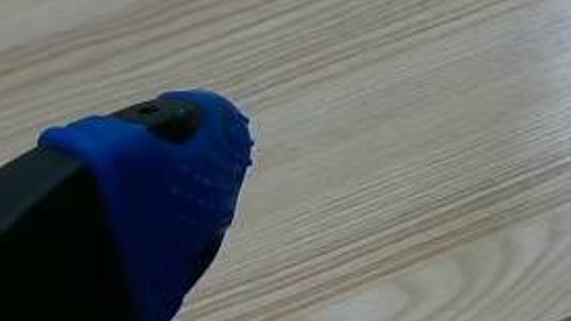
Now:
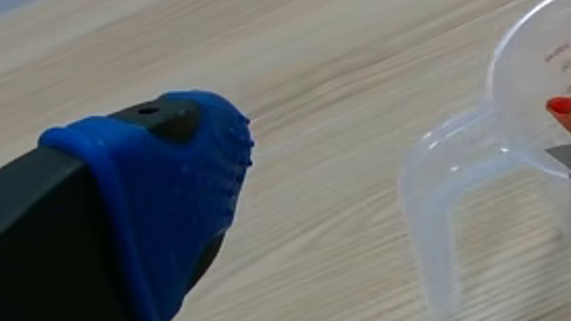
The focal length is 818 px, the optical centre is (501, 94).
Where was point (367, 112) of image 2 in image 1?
out of view
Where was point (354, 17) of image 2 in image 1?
out of view
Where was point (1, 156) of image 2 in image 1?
out of view
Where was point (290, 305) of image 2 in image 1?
out of view
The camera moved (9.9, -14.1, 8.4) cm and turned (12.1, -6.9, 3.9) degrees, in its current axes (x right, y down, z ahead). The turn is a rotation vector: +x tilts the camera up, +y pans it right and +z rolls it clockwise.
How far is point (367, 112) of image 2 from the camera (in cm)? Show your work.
In image 1: out of view, so can't triangulate
Depth by eye: about 41.0 cm
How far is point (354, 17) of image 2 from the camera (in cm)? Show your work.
In image 1: out of view, so can't triangulate
Depth by eye: about 46.5 cm
